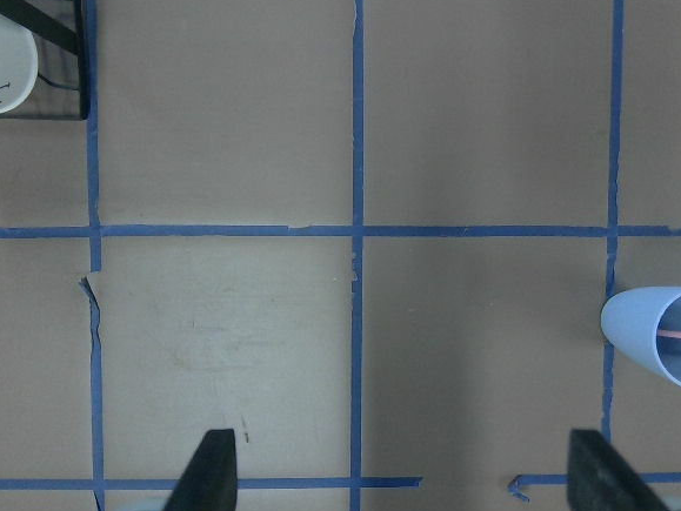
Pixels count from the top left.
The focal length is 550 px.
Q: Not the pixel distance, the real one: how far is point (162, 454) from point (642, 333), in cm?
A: About 43.1cm apart.
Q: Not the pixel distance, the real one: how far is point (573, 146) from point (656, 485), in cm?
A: About 33.8cm apart.
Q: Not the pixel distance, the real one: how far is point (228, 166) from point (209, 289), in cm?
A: About 11.5cm apart.
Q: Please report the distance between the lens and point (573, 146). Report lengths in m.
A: Depth: 0.502m.
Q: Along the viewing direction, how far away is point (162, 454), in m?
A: Around 0.516m.
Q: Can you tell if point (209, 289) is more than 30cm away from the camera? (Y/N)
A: Y
